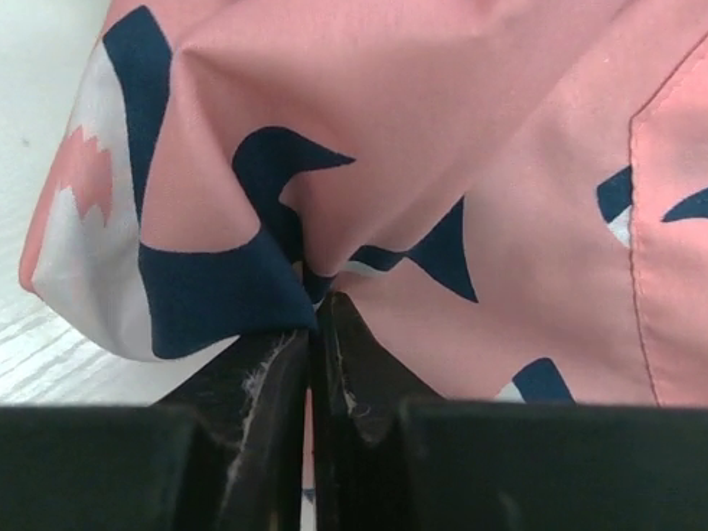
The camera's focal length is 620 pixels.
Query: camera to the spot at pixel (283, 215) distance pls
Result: 119 mm.
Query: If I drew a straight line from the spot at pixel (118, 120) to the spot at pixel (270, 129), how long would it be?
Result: 27 mm.
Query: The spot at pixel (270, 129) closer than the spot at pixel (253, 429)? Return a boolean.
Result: False
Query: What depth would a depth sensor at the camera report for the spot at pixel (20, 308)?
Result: 231 mm.
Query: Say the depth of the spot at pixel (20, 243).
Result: 234 mm.
